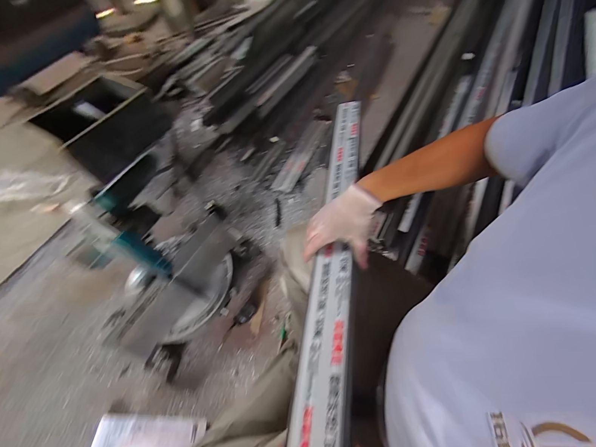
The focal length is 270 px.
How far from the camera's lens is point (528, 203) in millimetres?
245

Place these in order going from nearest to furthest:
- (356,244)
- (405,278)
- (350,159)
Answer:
(356,244), (405,278), (350,159)

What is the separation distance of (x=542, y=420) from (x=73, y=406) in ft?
3.452

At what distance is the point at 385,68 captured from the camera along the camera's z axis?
1.594 metres

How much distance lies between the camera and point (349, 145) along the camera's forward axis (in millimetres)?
716

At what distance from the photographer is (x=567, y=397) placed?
157mm

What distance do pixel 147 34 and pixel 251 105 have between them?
146.2 centimetres

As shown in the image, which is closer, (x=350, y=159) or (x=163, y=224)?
(x=350, y=159)

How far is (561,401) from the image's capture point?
159 mm

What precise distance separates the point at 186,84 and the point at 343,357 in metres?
1.585

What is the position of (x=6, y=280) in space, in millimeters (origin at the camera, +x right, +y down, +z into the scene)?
(-1075, 211, 994)

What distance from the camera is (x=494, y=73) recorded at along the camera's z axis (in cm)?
123.0

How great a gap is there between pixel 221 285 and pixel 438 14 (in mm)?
2119

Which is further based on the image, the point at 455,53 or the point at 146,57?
the point at 146,57

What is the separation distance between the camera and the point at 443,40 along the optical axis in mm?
1473

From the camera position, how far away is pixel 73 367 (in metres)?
0.814

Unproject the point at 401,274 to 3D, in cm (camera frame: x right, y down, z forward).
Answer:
(21.0, 10.4, 54.5)

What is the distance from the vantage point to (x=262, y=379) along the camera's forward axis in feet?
2.063

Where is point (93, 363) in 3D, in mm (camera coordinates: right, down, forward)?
(-616, 421, 811)

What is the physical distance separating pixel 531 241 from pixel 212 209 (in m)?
0.982

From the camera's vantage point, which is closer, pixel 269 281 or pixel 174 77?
pixel 269 281

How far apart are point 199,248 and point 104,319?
38.5cm

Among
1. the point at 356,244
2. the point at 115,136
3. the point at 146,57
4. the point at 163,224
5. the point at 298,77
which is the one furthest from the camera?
the point at 146,57
